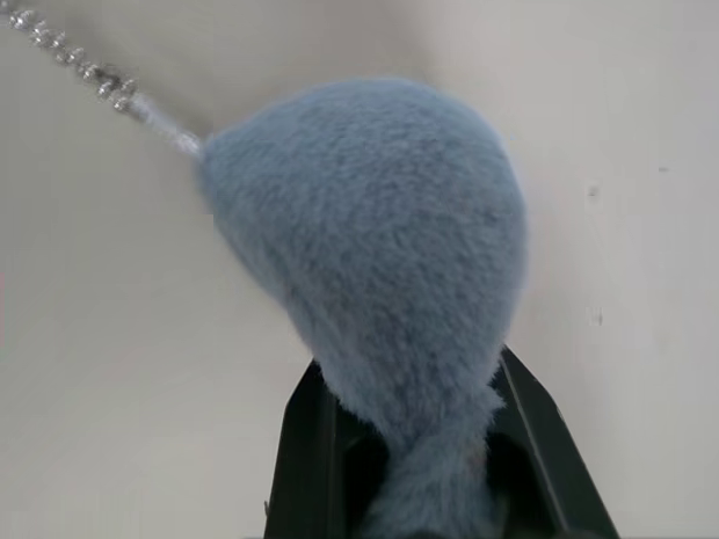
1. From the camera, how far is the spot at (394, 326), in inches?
Approx. 2.4 inches.
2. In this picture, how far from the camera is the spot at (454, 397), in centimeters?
Approx. 6.2 centimeters.
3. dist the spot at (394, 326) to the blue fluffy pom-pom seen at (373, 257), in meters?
Approx. 0.010 meters.
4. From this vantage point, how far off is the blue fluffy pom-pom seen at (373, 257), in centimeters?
Approx. 6.2 centimeters.
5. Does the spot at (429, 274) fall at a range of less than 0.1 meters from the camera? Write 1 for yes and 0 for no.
1
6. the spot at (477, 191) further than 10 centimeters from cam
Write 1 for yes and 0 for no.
0
